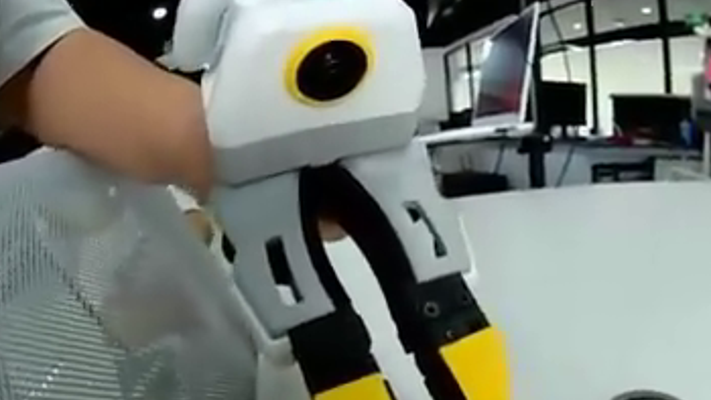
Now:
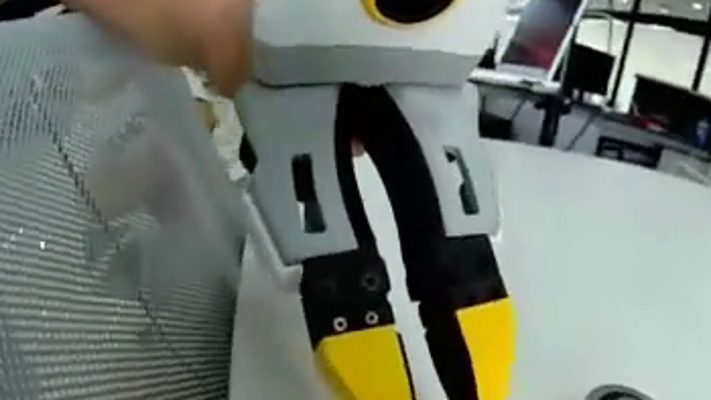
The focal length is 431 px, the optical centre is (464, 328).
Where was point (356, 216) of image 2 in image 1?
[329, 282]
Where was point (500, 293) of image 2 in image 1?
[481, 324]
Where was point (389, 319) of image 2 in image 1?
[373, 369]
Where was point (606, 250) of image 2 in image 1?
[609, 270]
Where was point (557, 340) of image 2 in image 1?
[571, 365]
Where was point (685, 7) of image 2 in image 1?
[636, 14]
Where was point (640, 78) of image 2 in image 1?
[615, 97]
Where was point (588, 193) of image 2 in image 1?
[583, 221]
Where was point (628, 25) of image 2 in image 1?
[589, 49]
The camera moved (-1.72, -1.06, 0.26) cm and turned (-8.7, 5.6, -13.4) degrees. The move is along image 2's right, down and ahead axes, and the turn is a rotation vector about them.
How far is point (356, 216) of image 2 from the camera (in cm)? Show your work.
Same point in image 1: (329, 282)
Lens distortion: small
Corrected for the turn = (329, 282) rotated by (8.7, -5.6, 13.4) degrees = (299, 174)
Parallax in x = 299 - 356 = -57 px
Pixels from centre = 299 - 464 = -165 px
Depth = (focal length * move right - pixels from centre * move ahead) / parallax = (431 * (-1.72) - (-165) * 0.26) / (-57) = (-741.32 - (-42.9)) / (-57) = -698.42 / (-57) = 12.3 cm
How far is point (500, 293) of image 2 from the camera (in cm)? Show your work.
Same point in image 1: (481, 324)
Lens distortion: small
Corrected for the turn = (481, 324) rotated by (8.7, -5.6, 13.4) degrees = (447, 258)
Parallax in x = 447 - 500 = -53 px
Pixels from centre = 447 - 464 = -17 px
Depth = (focal length * move right - pixels from centre * move ahead) / parallax = (431 * (-1.72) - (-17) * 0.26) / (-53) = (-741.32 - (-4.42)) / (-53) = -736.9 / (-53) = 13.9 cm
